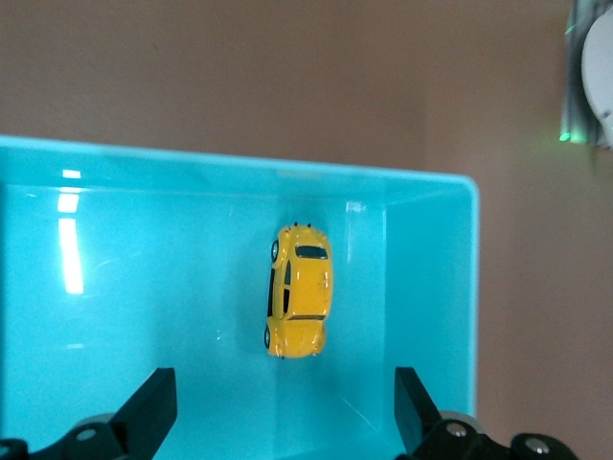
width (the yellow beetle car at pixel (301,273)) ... 4.9 centimeters
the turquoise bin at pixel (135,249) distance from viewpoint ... 25.9 centimeters
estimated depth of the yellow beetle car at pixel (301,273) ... 25.7 centimeters
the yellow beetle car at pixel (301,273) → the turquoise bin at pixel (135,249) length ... 11.7 centimeters
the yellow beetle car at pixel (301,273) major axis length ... 9.4 centimeters
